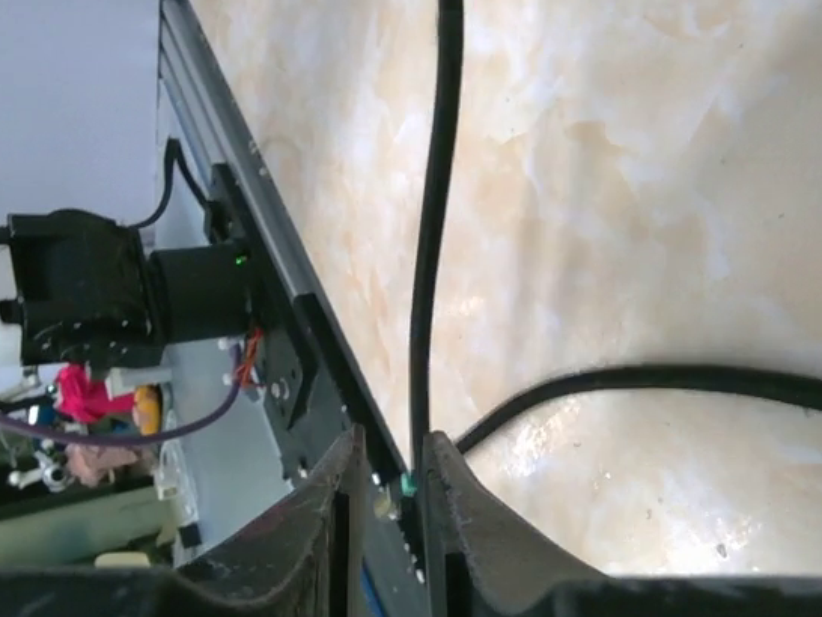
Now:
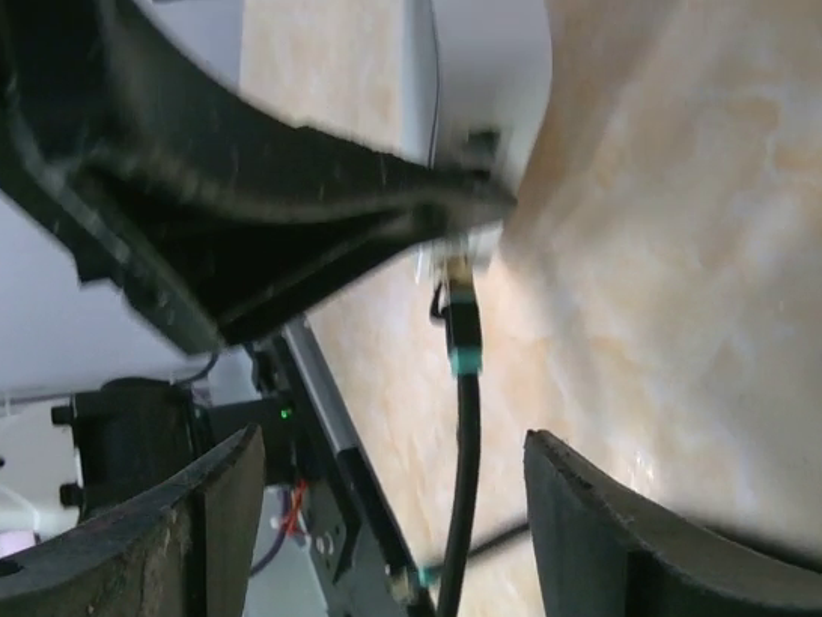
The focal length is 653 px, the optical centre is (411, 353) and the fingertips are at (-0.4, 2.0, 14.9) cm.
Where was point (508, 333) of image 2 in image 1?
[480, 135]
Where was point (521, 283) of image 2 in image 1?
[498, 81]
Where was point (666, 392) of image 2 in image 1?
[642, 168]
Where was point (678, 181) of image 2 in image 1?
out of view
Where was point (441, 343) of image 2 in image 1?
[409, 160]
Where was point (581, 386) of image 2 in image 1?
[557, 177]
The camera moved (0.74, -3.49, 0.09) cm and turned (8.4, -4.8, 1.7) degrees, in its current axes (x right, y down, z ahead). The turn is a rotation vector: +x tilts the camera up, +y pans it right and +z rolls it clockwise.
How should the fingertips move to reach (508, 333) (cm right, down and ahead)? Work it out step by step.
Same point in image 1: (480, 135)
Lens distortion: small
Without the rotation = (480, 135) rotated by (-8.4, 4.8, -1.7) degrees = (527, 233)
Shift in y = 233 - 333 = -100 px
Pixels from centre = 233 - 353 = -120 px
Depth = (focal length × move down - pixels from centre × move ahead) / shift = (653 × (-3.49) - (-120) × 0.09) / (-100) = (-2278.97 - (-10.8)) / (-100) = -2268.17 / (-100) = 22.7 cm
Right of the camera = (x - centre x) × depth / focal length = (508 - 411) × 22.7 / 653 = 3.4 cm
Down from the camera = (y - centre y) × depth / focal length = (333 - 353) × 22.7 / 653 = -0.7 cm
Offset = (right, down, depth) - fingertips = (3.4, -0.7, 22.7) - (-0.4, 2.0, 14.9) = (3.8, -2.7, 7.8) cm
Is that point where the fingertips would close? no
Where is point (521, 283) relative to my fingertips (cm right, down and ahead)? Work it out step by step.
Same point in image 1: (498, 81)
Lens distortion: small
Without the rotation = (498, 81) rotated by (-8.4, 4.8, -1.7) degrees = (542, 182)
Shift in y = 182 - 283 = -101 px
Pixels from centre = 182 - 353 = -171 px
Depth = (focal length × move down - pixels from centre × move ahead) / shift = (653 × (-3.49) - (-171) × 0.09) / (-101) = (-2278.97 - (-15.39)) / (-101) = -2263.58 / (-101) = 22.4 cm
Right of the camera = (x - centre x) × depth / focal length = (521 - 411) × 22.4 / 653 = 3.8 cm
Down from the camera = (y - centre y) × depth / focal length = (283 - 353) × 22.4 / 653 = -2.4 cm
Offset = (right, down, depth) - fingertips = (3.8, -2.4, 22.4) - (-0.4, 2.0, 14.9) = (4.2, -4.4, 7.5) cm
Is that point where the fingertips would close? no
